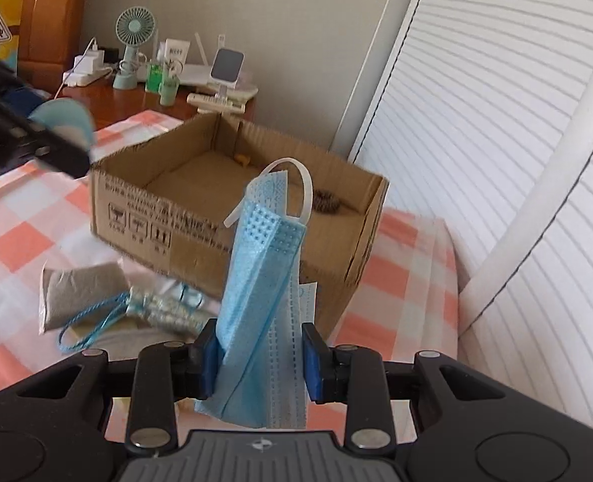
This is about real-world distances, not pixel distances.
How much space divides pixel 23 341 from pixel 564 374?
1.564 ft

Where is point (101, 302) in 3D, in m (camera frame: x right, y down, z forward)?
(-0.148, 0.047, 0.255)

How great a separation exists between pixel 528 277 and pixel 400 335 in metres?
0.164

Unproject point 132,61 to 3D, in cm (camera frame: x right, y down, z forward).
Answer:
(-39.4, -44.4, 77.9)

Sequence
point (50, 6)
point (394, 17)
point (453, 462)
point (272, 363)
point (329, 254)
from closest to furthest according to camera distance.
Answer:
point (453, 462) → point (272, 363) → point (329, 254) → point (50, 6) → point (394, 17)

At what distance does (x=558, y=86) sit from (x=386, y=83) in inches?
25.62

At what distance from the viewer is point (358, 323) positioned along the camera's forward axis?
36.0 cm

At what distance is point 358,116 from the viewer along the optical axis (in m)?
1.092

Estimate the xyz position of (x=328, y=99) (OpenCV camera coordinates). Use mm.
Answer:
(101, -429, 1075)

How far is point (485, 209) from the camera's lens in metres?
0.507

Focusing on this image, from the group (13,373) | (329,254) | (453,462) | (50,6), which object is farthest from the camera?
(50,6)

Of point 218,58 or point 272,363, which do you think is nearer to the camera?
point 272,363

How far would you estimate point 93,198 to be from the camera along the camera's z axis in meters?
0.309

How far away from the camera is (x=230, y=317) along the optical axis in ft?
0.353

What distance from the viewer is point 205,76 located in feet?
2.931

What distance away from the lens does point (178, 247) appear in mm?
305

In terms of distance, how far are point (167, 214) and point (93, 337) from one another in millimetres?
115

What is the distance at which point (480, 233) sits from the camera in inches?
20.05

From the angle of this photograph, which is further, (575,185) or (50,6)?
(50,6)

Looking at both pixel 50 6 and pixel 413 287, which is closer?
pixel 413 287

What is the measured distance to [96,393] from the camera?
6.8 cm

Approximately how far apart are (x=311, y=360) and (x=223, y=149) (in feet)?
1.515

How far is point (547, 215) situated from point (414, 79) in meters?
0.592
